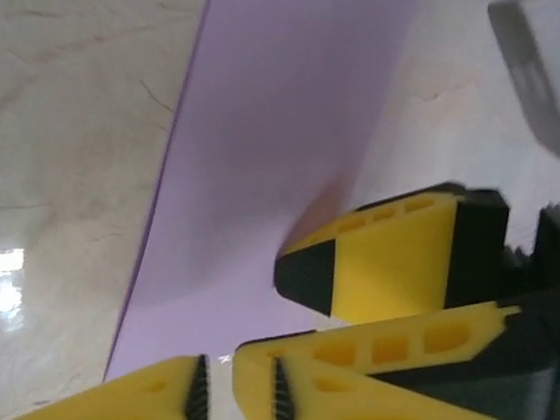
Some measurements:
From the camera's viewpoint, is pixel (321, 264) closer in than pixel (426, 108)? Reply YES or NO.

YES

How far away does pixel (519, 142) sit from the point where this was shot? (Unit: inches) Just the number.

15.0

Between pixel (179, 419) and pixel (519, 142), how far is it? (Unit: inches) Just the number.

14.4

Identify the one closer to the camera: pixel (408, 344) or pixel (179, 419).

pixel (179, 419)

Tell me the distance from the viewpoint to pixel (54, 91). (Unit: inches) Just the number.

4.0

How far from the camera would you say pixel (104, 160) is? (Unit: inches) Just the number.

4.6

What's the as-the-crow-flies distance from pixel (104, 160) to pixel (54, 91)? (Unit: inches) Just the number.

0.8

